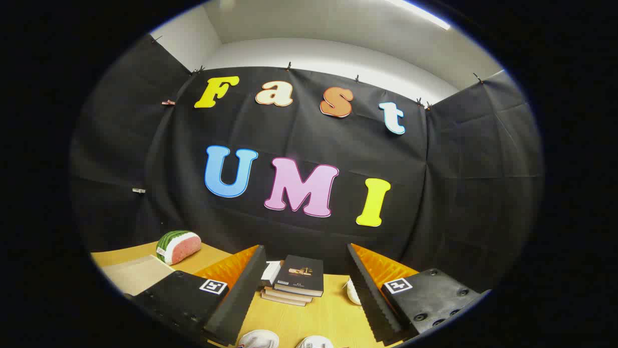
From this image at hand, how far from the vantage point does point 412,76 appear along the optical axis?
3.511ft

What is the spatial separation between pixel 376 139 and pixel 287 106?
22.20 inches

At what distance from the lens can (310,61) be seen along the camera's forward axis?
102.2 cm

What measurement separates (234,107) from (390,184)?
3.480 feet

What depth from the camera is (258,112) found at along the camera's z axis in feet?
2.846

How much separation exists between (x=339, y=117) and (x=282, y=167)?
1.536ft

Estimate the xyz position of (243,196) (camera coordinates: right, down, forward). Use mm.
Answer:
(-344, 131, 812)

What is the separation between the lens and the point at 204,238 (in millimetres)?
752

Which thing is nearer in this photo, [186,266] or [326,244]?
[186,266]

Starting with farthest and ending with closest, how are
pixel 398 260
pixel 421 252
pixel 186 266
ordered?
pixel 398 260, pixel 421 252, pixel 186 266

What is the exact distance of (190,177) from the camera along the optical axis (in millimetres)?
782

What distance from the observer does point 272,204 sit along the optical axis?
2.674 feet

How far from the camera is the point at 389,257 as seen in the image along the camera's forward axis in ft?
2.657

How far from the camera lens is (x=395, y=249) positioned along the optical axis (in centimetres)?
81.7

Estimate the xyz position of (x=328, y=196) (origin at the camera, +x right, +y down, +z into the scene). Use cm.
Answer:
(10.2, 13.0, 83.5)

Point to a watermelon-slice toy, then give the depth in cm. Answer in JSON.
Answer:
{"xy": [178, 245], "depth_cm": 44.7}

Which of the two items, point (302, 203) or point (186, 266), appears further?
point (302, 203)

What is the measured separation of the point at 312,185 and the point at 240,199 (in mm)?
393

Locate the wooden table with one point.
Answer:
[325, 318]
